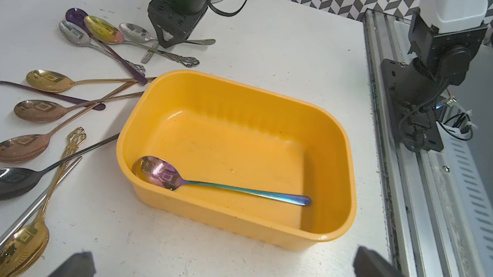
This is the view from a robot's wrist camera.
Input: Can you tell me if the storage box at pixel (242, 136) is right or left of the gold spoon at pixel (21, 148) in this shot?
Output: right
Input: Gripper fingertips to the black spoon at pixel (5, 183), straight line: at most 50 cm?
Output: yes
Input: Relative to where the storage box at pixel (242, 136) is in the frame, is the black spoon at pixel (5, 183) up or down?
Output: down
